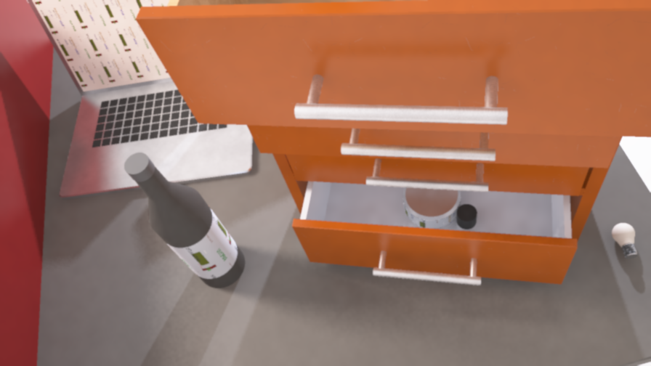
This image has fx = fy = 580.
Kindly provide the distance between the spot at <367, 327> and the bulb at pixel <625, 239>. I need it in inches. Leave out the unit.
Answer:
14.9
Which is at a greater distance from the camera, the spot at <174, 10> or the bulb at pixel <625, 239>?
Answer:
bulb at pixel <625, 239>
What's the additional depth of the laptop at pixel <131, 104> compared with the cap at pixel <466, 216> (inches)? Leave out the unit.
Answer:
11.4
